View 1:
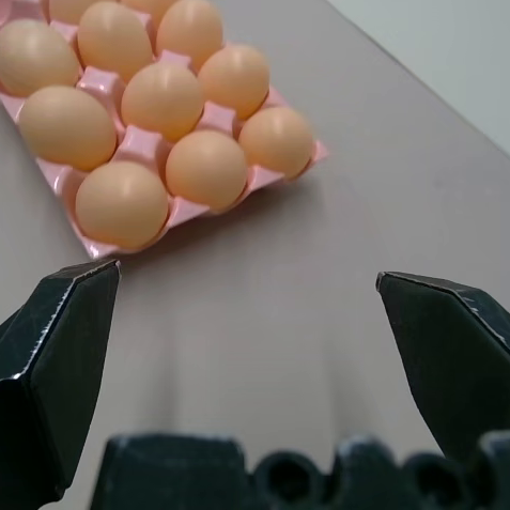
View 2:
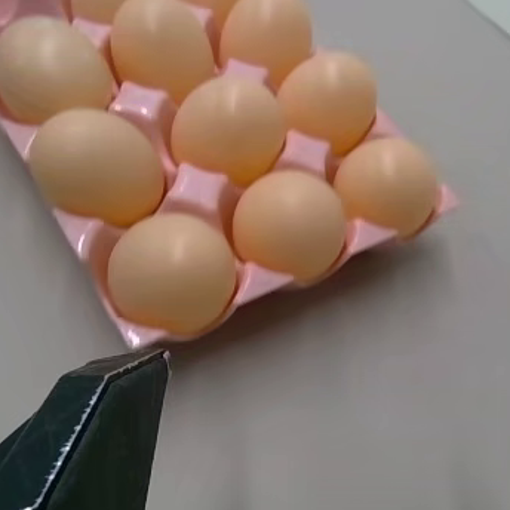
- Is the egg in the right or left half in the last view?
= left
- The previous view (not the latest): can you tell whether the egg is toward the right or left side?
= left
